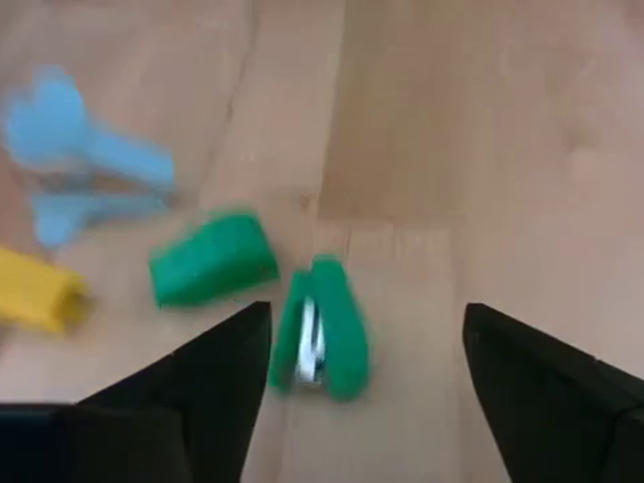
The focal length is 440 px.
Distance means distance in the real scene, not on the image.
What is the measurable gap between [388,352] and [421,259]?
34 mm

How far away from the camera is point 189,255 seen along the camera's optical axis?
12.9 cm

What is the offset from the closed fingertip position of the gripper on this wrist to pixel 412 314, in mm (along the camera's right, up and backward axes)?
(17, -2, -24)

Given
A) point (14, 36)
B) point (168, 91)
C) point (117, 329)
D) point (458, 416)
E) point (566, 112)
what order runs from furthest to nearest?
point (14, 36)
point (168, 91)
point (566, 112)
point (117, 329)
point (458, 416)

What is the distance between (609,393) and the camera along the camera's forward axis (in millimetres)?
62

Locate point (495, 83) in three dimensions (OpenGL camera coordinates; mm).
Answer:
(76, 69, -190)

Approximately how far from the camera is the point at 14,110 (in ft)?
0.42

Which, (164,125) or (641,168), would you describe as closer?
(641,168)

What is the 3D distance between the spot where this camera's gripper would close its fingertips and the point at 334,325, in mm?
10

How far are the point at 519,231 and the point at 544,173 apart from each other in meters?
0.03

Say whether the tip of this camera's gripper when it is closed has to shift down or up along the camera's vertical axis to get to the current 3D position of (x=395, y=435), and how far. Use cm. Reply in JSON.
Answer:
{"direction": "down", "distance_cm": 3.2}

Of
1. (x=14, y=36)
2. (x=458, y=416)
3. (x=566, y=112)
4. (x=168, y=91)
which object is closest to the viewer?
(x=458, y=416)

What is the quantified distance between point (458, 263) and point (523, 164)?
53 mm

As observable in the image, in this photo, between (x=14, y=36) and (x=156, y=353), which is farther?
(x=14, y=36)

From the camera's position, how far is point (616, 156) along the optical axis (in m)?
0.16

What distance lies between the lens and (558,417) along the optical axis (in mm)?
68

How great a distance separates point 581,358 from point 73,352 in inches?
5.43

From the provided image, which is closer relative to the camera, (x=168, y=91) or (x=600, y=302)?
(x=600, y=302)

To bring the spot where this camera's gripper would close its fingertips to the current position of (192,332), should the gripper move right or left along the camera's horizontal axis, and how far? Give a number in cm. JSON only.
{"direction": "left", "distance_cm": 5.2}

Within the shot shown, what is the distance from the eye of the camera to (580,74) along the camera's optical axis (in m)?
0.19

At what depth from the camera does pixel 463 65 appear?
0.651ft

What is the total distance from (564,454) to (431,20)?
0.21 m

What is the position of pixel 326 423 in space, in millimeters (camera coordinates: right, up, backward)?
(1, -50, -118)

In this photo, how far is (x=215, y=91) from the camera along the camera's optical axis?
201 millimetres

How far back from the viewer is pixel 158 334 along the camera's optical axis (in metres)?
0.14

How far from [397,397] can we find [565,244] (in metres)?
0.08

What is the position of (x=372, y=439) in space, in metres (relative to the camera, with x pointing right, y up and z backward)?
(0.013, -0.053, -0.115)
